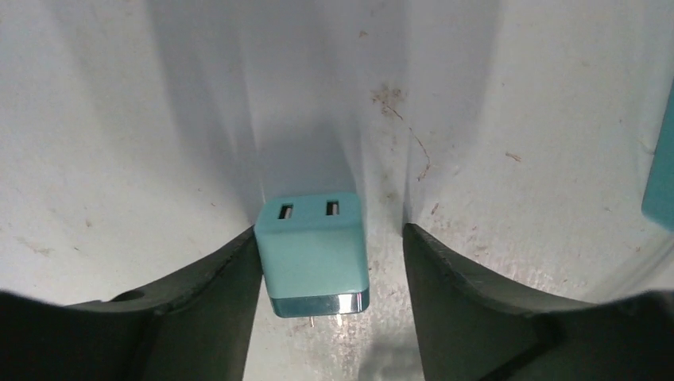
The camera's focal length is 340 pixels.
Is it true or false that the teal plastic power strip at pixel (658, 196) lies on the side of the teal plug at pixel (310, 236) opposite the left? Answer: True.
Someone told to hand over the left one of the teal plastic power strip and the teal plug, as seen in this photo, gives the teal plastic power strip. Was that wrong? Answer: Yes.
